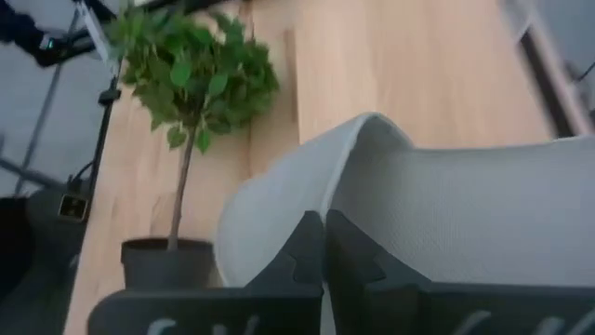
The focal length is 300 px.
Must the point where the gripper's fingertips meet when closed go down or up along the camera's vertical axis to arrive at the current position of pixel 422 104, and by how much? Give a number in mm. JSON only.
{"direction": "up", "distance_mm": 75}

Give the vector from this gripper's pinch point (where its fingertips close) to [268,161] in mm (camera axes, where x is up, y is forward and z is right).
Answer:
(31, 360, -51)

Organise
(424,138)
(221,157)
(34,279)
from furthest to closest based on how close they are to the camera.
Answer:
(34,279), (221,157), (424,138)

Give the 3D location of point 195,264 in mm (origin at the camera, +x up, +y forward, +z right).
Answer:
(-120, 377, -124)

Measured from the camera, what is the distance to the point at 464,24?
274mm

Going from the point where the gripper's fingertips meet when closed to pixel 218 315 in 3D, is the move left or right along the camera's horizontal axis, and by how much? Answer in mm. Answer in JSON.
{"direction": "left", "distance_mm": 19}

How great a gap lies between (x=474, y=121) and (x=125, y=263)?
0.400 meters

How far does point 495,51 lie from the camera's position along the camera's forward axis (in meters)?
0.255

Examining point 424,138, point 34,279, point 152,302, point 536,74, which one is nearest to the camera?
point 152,302

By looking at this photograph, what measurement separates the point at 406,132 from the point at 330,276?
201mm

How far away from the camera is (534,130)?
0.736ft

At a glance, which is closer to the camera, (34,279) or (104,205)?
(104,205)

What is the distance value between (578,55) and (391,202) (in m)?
0.416

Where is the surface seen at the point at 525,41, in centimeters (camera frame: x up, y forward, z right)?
(16.7, 38.6, 30.1)

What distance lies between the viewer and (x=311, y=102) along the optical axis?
30.0 centimetres

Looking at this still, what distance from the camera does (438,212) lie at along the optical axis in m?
0.151

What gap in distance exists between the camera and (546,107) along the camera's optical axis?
0.350 metres

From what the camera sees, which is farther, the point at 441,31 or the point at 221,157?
the point at 221,157

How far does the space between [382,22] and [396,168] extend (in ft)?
0.692

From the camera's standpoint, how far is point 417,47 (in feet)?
0.925

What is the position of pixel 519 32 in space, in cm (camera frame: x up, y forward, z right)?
(18.1, 39.2, 29.7)

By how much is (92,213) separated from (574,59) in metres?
0.790

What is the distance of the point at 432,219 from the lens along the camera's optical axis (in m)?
0.149

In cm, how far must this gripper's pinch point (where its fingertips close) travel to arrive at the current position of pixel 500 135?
19.9

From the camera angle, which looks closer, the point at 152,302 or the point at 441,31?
the point at 152,302

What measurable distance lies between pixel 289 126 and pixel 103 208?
383 mm

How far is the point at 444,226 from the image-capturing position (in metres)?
0.147
